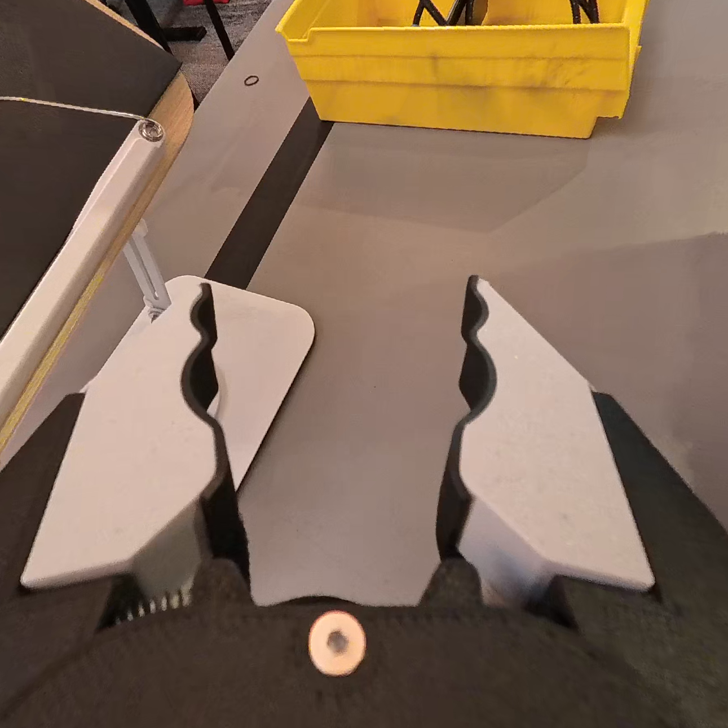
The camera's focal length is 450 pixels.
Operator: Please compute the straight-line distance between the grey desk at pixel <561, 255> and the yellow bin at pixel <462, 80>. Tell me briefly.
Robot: I get 0.172 metres.
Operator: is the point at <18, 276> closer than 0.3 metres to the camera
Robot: yes
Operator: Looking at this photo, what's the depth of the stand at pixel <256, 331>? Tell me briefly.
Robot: Somewhere near 0.367 metres.
